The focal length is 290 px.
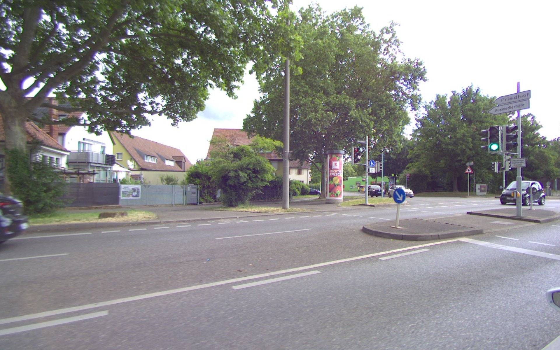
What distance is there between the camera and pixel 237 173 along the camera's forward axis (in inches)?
786

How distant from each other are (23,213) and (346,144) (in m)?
22.2

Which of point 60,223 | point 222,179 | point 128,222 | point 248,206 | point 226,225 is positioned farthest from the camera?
point 222,179

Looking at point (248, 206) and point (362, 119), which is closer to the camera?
point (248, 206)

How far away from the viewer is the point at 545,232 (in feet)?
26.7

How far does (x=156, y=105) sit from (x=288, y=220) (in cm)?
1172

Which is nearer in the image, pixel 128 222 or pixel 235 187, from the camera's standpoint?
pixel 128 222

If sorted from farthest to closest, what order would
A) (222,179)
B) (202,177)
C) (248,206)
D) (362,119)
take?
(202,177) > (362,119) > (222,179) > (248,206)

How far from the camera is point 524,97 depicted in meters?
10.8

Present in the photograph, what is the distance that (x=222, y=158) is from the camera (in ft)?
63.9

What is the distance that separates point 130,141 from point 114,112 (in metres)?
39.4

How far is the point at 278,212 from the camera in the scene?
13.1 m

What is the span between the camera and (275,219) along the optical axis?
10.4 metres

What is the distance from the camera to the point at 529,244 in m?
6.59

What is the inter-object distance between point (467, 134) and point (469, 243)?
127 feet

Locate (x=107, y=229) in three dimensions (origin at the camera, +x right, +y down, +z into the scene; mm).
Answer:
(-5133, 1477, 8430)

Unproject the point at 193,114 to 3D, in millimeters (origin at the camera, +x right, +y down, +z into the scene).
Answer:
(-5524, -3767, 17853)

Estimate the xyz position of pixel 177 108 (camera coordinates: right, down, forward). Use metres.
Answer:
(-6.58, -4.12, 18.04)

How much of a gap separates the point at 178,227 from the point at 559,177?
50369 mm

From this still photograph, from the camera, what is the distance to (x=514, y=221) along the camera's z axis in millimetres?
9800

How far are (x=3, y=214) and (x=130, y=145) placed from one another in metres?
48.6

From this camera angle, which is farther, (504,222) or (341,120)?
(341,120)

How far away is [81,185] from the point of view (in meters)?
18.7
